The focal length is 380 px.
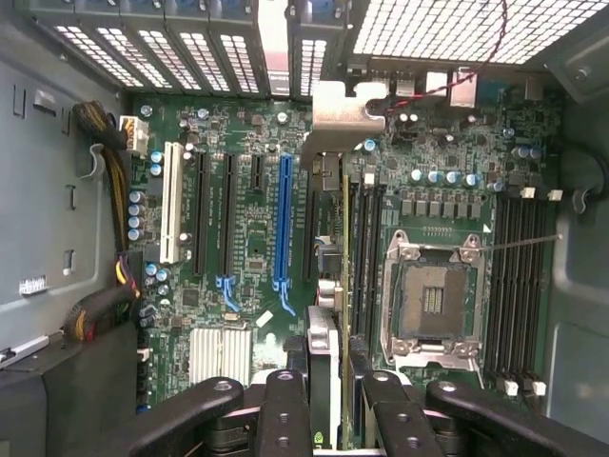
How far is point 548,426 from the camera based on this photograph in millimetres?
82

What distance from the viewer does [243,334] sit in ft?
0.90

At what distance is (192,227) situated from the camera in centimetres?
27.7

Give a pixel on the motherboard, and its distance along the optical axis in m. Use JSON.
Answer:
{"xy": [247, 248], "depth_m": 0.279}

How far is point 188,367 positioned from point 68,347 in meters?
0.10

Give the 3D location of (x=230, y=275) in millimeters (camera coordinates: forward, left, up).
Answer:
(274, 53, -31)

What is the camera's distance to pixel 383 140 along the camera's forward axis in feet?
0.92

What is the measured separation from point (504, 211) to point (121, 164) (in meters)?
0.28

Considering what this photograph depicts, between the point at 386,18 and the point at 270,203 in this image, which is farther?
the point at 270,203

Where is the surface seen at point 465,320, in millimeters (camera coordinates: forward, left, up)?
(284, -124, -66)

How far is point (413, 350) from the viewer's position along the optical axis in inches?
10.97

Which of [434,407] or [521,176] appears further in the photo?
[521,176]

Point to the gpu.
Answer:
(334, 286)

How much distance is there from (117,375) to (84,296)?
0.05m

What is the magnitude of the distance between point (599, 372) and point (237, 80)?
301 millimetres

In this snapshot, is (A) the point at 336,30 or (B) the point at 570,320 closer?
(A) the point at 336,30

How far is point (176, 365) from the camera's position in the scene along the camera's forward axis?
0.28 m

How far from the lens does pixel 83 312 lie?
211 mm

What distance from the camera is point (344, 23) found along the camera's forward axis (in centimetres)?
17.1
